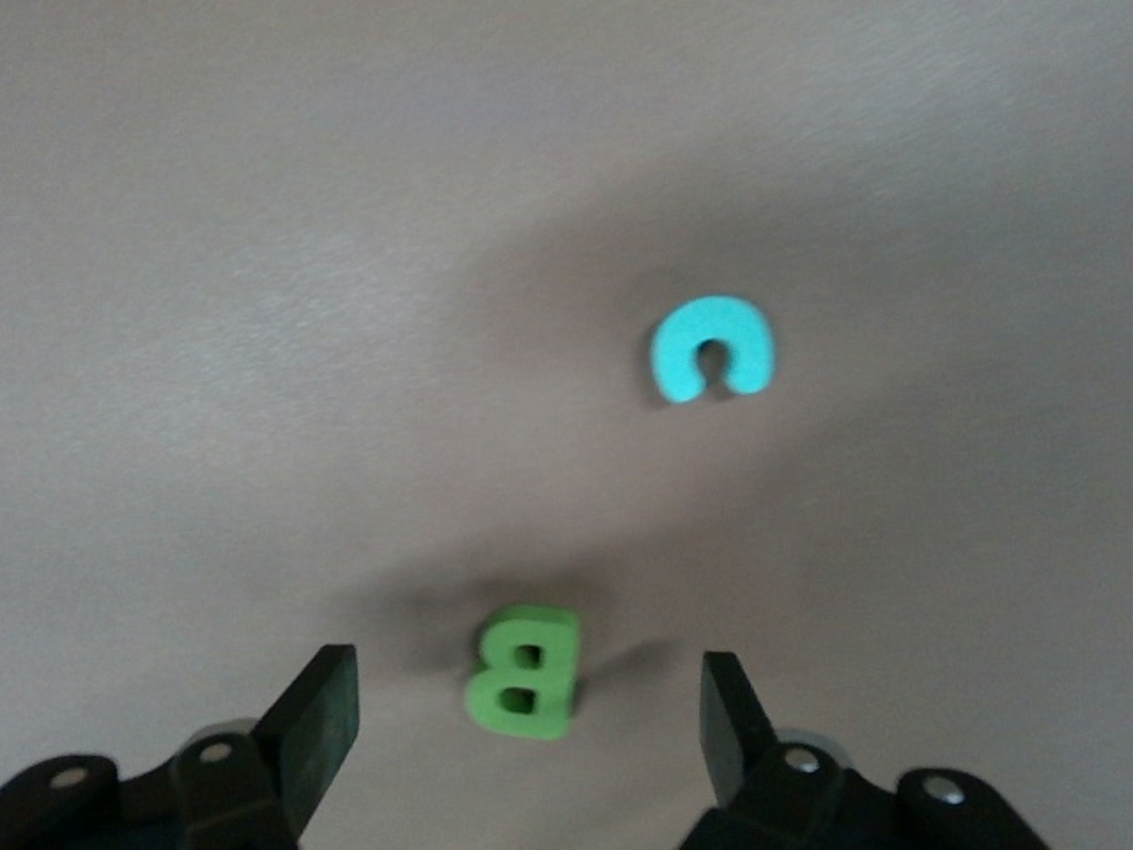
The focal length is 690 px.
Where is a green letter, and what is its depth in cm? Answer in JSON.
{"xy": [521, 691], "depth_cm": 17.5}
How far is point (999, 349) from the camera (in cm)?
15.7
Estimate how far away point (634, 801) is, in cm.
18.1
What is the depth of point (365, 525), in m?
0.166
